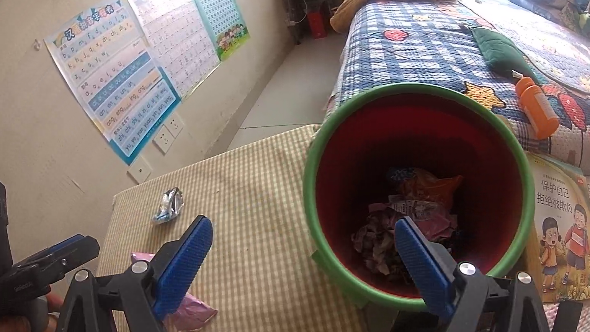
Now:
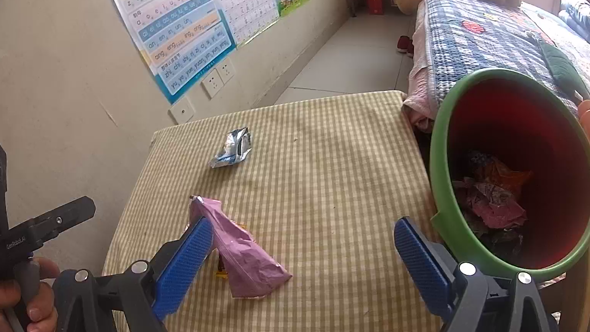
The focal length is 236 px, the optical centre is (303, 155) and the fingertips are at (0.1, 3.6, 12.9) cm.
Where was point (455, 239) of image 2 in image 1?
[333, 274]
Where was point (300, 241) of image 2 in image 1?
[222, 281]
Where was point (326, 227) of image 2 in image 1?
[241, 267]
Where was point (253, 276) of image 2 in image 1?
[183, 312]
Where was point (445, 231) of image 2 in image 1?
[324, 266]
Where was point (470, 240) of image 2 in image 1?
[342, 274]
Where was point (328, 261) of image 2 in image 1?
[244, 296]
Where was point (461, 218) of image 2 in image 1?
[331, 255]
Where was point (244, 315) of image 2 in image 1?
out of view
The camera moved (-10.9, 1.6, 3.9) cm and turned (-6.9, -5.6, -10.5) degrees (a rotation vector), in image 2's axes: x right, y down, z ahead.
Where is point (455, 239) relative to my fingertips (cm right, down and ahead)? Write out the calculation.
Same point in image 1: (333, 274)
Lens distortion: too large to triangulate
Estimated depth ≈ 17.0 cm
Right of the camera ≈ 13.7 cm
Down from the camera ≈ 7.6 cm
From the fingertips = (right, down, depth) - fingertips = (13.7, 7.6, 17.0) - (0.1, 3.6, 12.9) = (13.6, 4.0, 4.1) cm
Between the fingers? no
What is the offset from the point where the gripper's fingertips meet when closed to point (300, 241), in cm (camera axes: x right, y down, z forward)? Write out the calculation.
Same point in image 1: (222, 281)
Lens distortion: too large to triangulate
Estimated depth ≈ 27.4 cm
Right of the camera ≈ -0.3 cm
Down from the camera ≈ 10.5 cm
From the fingertips = (right, down, depth) - fingertips = (-0.3, 10.5, 27.4) - (0.1, 3.6, 12.9) = (-0.4, 6.9, 14.5) cm
Between the fingers? no
